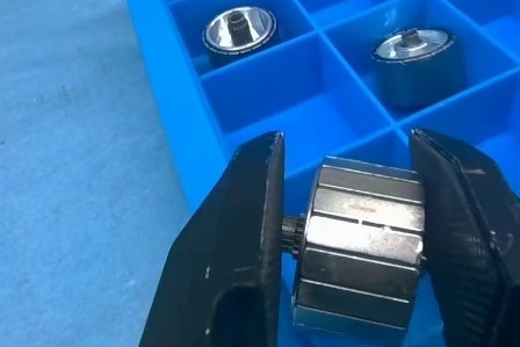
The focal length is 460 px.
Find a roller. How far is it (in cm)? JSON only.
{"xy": [359, 244], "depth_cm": 8.2}
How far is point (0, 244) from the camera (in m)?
0.189
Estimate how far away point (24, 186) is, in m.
0.208
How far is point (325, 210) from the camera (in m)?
0.086
